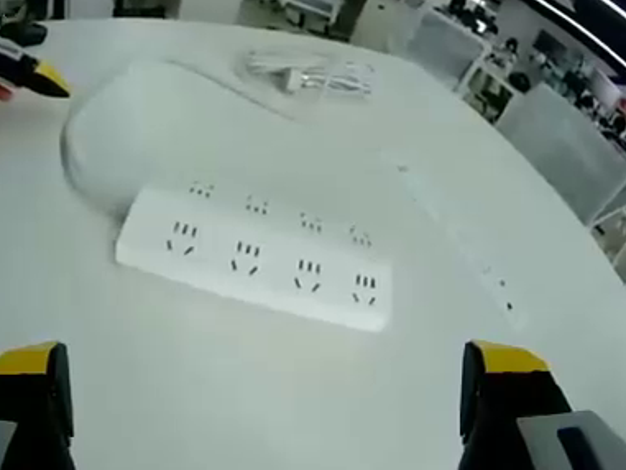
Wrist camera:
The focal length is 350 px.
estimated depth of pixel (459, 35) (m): 1.51
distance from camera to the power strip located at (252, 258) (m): 0.24
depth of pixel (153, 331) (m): 0.20
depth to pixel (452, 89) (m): 1.71
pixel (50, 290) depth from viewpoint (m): 0.18
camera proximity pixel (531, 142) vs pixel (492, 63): pixel (531, 142)
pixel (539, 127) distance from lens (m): 0.92
